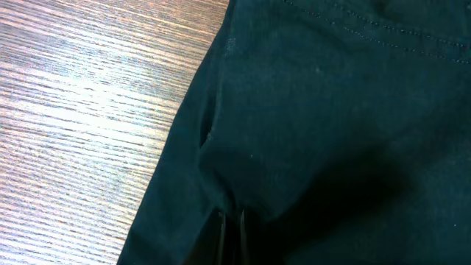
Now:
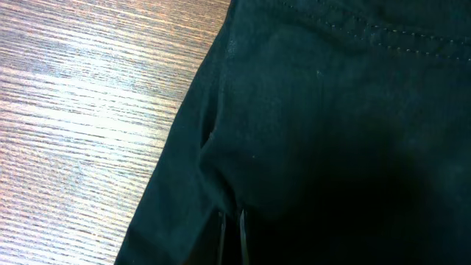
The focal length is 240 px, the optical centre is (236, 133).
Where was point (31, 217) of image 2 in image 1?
[33, 214]
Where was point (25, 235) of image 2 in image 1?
[27, 233]
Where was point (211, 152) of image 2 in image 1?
moved
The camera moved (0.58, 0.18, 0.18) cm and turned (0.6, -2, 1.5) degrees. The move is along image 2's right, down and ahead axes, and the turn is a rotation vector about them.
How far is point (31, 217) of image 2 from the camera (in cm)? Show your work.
In image 1: (33, 214)
Lens distortion: small
Without the rotation = (33, 214) rotated by (-0.6, 2, -1.5) degrees = (48, 220)
Parallax in x = 48 - 31 = 17 px
Pixels from centre = 48 - 236 = -188 px
Depth = (focal length * move right - pixels from centre * move ahead) / parallax = (240 * 0.58 - (-188) * 0.18) / 17 = (139.2 - (-33.84)) / 17 = 173.04 / 17 = 10.2 cm
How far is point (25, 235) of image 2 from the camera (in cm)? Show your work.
In image 1: (27, 233)
Lens distortion: small
Without the rotation = (27, 233) rotated by (-0.6, 2, -1.5) degrees = (43, 238)
Parallax in x = 43 - 25 = 18 px
Pixels from centre = 43 - 236 = -193 px
Depth = (focal length * move right - pixels from centre * move ahead) / parallax = (240 * 0.58 - (-193) * 0.18) / 18 = (139.2 - (-34.74)) / 18 = 173.94 / 18 = 9.7 cm
